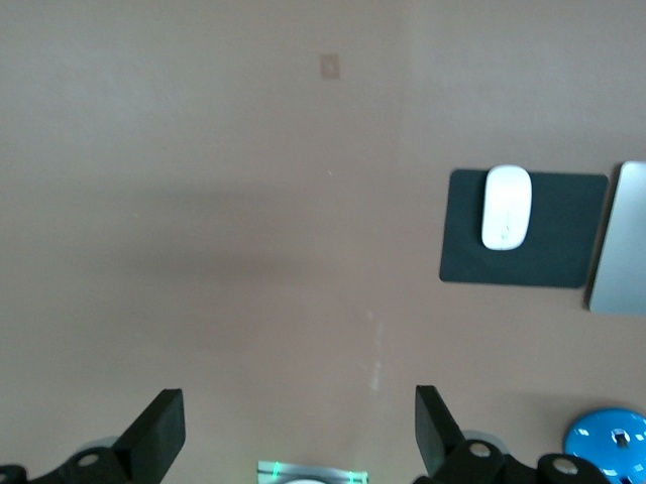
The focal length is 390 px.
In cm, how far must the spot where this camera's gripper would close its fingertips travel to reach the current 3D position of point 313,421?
54.0

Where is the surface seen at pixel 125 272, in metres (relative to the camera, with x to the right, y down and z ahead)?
(-0.310, 0.041, 0.601)

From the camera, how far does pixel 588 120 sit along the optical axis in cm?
49.5

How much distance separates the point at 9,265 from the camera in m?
0.613

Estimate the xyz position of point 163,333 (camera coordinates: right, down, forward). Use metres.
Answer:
(-0.262, 0.140, 0.626)

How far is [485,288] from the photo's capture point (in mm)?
567

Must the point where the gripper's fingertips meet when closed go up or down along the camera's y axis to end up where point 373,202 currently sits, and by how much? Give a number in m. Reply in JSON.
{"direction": "up", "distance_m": 0.124}

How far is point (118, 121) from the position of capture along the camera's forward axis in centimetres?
53.9

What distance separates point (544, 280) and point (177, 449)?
0.555 m

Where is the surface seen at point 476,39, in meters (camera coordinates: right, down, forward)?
(0.186, -0.255, 0.479)

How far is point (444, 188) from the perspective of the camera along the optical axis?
532 millimetres

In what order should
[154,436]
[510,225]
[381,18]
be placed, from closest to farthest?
[154,436]
[381,18]
[510,225]

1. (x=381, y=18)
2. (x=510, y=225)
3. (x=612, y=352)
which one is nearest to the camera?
(x=381, y=18)

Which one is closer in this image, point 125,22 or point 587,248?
point 125,22

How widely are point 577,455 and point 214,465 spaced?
1.993 feet

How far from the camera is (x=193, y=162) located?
547 mm

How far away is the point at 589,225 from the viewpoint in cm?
53.1

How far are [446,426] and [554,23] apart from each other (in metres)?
0.534

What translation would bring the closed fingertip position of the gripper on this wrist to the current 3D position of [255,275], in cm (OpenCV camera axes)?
(-9.5, -1.8, 42.3)

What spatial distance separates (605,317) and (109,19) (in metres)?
0.797

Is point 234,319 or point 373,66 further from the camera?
point 234,319

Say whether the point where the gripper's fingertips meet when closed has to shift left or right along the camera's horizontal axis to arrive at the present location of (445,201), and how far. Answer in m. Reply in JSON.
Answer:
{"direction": "right", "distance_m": 0.174}

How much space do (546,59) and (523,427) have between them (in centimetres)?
54.4

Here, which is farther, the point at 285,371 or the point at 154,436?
the point at 285,371

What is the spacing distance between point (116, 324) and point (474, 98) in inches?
24.77

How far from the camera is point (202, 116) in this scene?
528 millimetres

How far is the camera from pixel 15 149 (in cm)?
56.0
